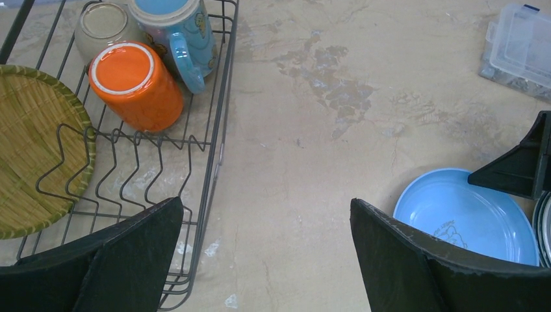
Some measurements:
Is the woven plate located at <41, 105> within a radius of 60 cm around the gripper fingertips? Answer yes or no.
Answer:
Yes.
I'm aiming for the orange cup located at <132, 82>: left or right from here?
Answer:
Left.
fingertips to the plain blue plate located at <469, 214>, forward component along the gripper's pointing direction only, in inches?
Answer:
4.9 in.
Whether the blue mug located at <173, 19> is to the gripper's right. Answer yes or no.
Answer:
No.
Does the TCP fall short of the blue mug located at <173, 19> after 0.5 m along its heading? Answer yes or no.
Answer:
No.
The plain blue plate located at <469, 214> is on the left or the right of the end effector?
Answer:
Right.
